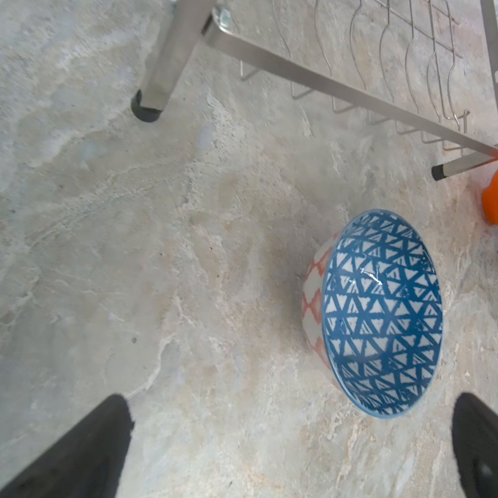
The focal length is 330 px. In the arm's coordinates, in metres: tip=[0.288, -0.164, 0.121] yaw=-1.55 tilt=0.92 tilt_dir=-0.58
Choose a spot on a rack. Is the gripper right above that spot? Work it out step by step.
Rack: pixel (197, 20)
Going straight down, the gripper lands at: (173, 361)
Error right in the picture ≈ -0.028 m, ignoring height (the point only appears right of the landing spot because of the viewpoint)
Error up in the picture ≈ 0.126 m
Picture right, in the arm's axes = (cos(yaw), sin(yaw)) = (cos(-1.55), sin(-1.55)) = (0.021, -1.000)
Picture up, in the arm's axes = (-sin(yaw), cos(yaw)) = (1.000, 0.021)
Move = error right × picture right + error up × picture up = -0.028 × (0.021, -1.000) + 0.126 × (1.000, 0.021) = (0.125, 0.031) m
New position = tip + move = (0.288, -0.164) + (0.125, 0.031) = (0.413, -0.133) m
Distance to move = √(0.125² + 0.031²) = 0.129 m
Lined up (within 0.02 m)? 0.129 ≥ 0.02, so no
